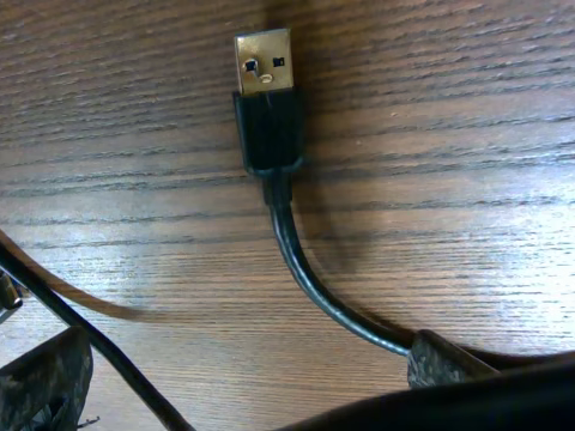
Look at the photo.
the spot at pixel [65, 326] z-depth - 0.155m.
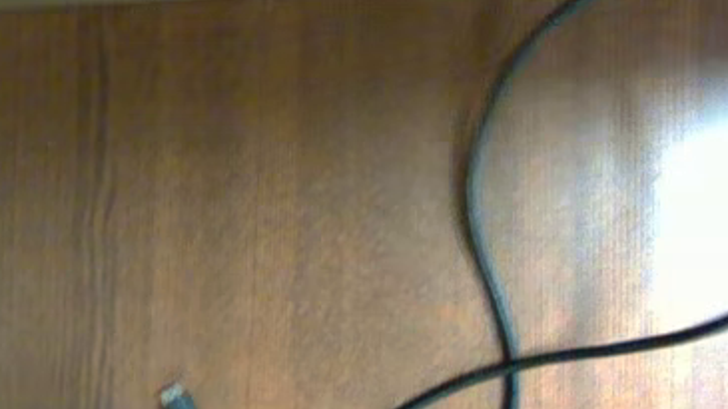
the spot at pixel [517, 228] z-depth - 0.338m.
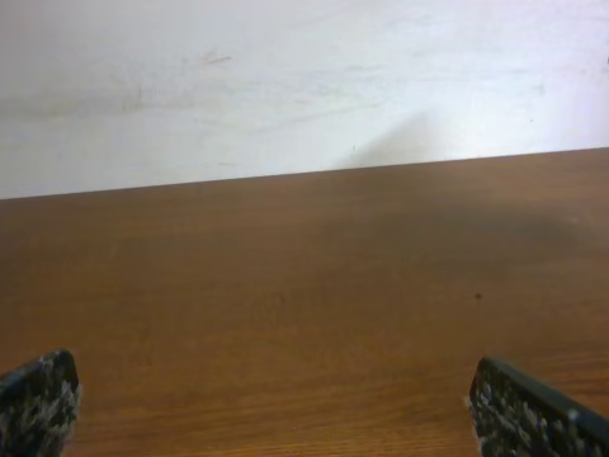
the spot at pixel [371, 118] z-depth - 0.600m.
